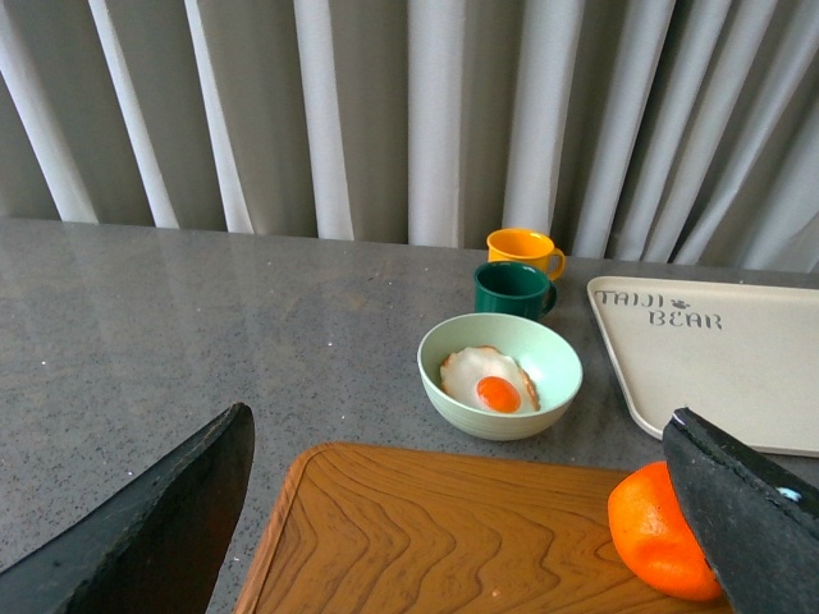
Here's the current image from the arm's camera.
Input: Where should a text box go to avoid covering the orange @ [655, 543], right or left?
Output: left
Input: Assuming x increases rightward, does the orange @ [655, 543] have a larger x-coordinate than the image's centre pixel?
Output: yes
